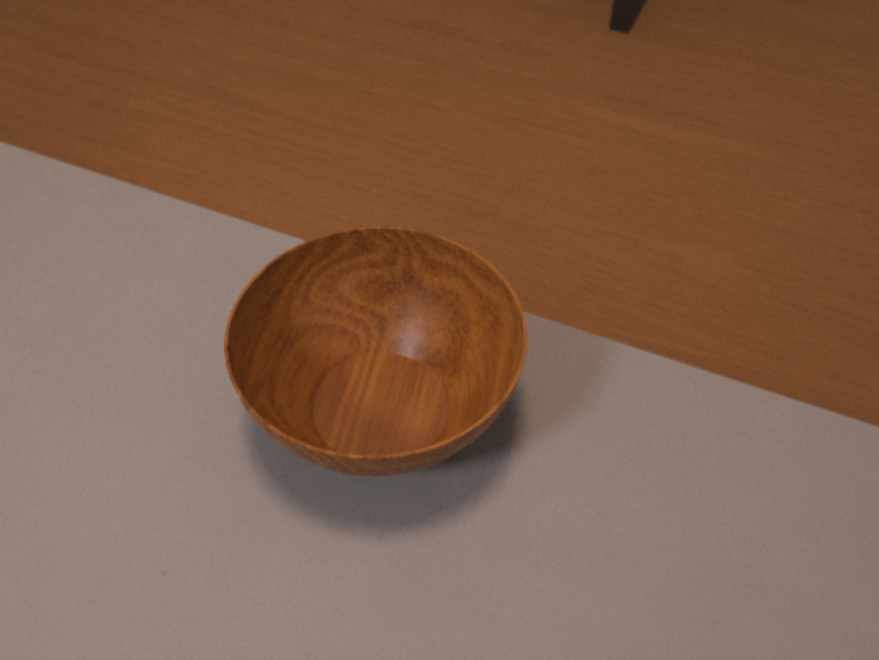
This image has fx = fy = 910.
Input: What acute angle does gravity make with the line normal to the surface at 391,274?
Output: 63°
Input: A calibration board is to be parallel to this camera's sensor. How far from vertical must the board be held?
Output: 49°
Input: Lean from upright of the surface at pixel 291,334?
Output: 34°
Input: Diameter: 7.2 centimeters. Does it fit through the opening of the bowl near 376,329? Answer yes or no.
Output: yes
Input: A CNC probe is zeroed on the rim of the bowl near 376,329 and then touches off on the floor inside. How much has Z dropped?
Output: 4.6 centimeters
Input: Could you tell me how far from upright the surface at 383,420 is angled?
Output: 90°
